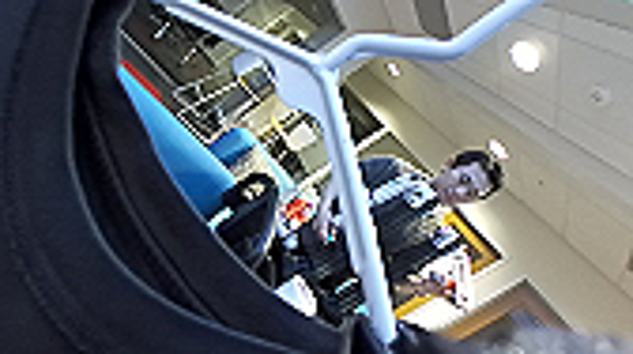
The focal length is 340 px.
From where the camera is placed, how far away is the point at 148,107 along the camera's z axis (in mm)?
1054

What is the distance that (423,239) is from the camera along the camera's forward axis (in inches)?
52.06

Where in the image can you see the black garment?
[84,216]

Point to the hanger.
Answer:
(329, 103)

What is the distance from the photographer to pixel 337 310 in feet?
4.32
